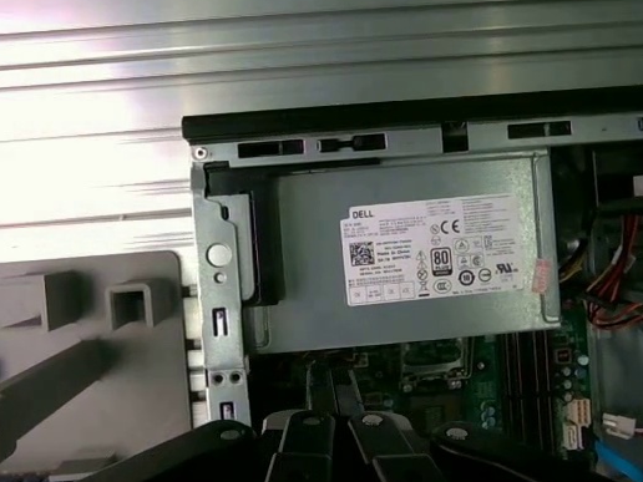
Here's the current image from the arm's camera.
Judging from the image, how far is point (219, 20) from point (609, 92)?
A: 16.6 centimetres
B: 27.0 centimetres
B: 27.0 centimetres
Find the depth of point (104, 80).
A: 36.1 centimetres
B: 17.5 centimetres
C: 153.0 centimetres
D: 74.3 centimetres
A: 36.1 centimetres
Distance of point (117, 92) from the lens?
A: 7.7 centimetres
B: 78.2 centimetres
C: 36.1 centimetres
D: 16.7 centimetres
C: 36.1 centimetres
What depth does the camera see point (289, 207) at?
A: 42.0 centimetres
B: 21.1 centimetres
B: 21.1 centimetres
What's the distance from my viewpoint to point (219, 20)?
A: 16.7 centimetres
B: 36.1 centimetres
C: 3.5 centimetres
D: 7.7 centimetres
B: 36.1 centimetres
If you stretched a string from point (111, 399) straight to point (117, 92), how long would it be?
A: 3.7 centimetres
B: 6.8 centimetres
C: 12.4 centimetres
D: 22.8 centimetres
D: 22.8 centimetres
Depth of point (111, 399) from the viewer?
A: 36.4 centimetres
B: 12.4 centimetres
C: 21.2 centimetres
A: 36.4 centimetres
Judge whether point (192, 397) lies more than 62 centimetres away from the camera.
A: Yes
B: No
B: No
